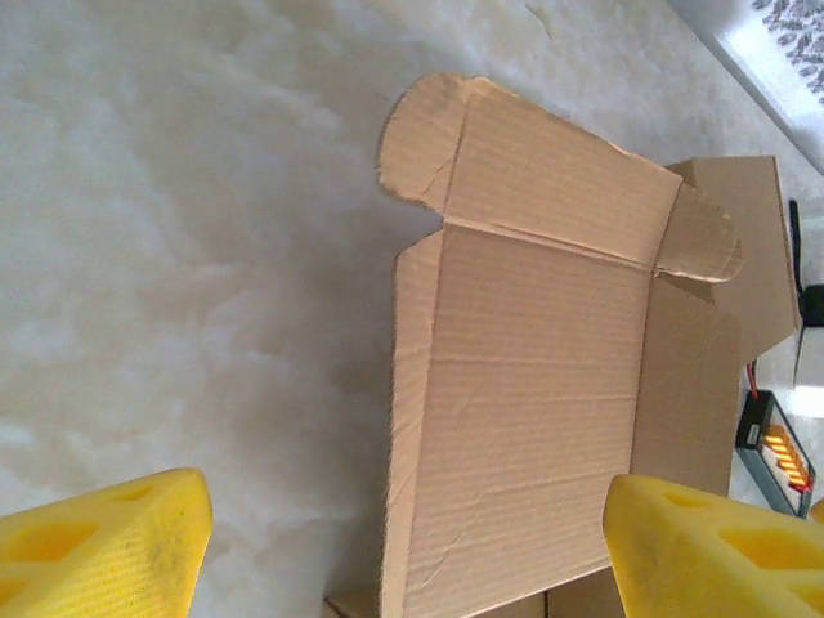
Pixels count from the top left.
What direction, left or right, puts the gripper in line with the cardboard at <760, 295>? right
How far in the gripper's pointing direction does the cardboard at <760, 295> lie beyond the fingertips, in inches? 11.3
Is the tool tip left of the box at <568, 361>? Yes.
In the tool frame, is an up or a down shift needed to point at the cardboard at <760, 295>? down
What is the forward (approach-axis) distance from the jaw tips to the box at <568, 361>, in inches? 4.7
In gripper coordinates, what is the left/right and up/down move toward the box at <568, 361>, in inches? right by 2.8 and down by 1.7
